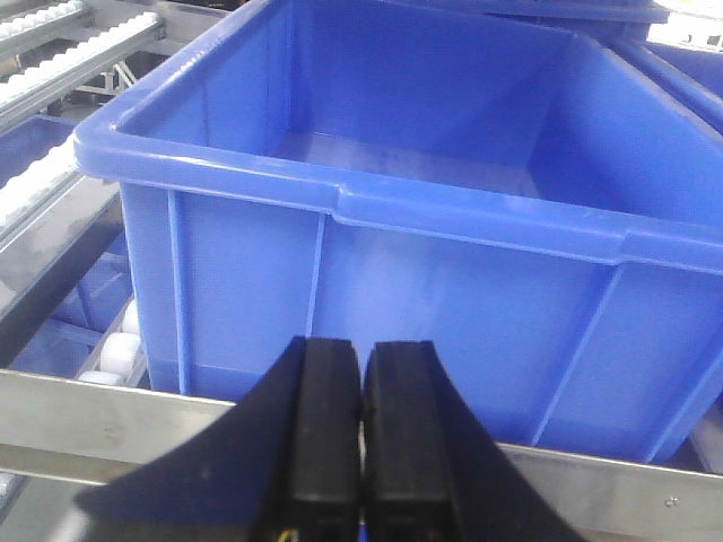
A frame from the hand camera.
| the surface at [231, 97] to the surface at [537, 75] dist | 39.1 cm |
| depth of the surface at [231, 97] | 42.3 cm |
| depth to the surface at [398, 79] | 65.9 cm |
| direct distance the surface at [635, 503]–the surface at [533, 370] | 11.9 cm |
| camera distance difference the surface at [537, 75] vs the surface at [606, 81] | 12.5 cm |
